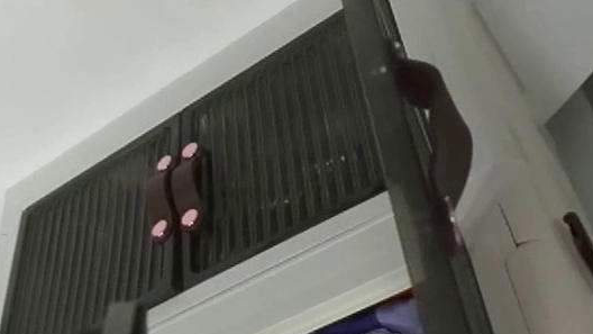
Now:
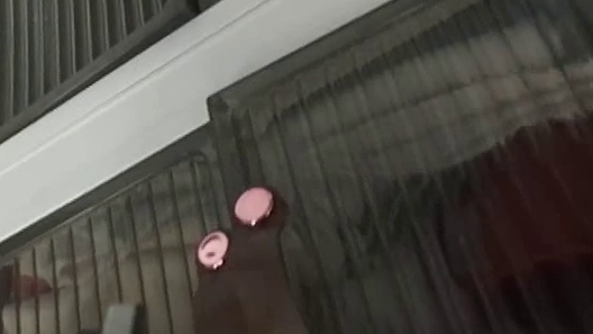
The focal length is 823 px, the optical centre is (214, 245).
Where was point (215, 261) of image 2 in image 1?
out of view
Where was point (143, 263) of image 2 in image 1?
out of view
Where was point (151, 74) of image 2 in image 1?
hidden
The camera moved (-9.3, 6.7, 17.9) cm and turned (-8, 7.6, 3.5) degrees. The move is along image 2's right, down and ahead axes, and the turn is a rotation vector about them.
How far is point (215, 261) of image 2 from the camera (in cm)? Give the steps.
In image 1: out of view, so can't triangulate
Depth: about 31.7 cm
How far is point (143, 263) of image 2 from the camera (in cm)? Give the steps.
In image 1: out of view, so can't triangulate
Depth: about 35.9 cm
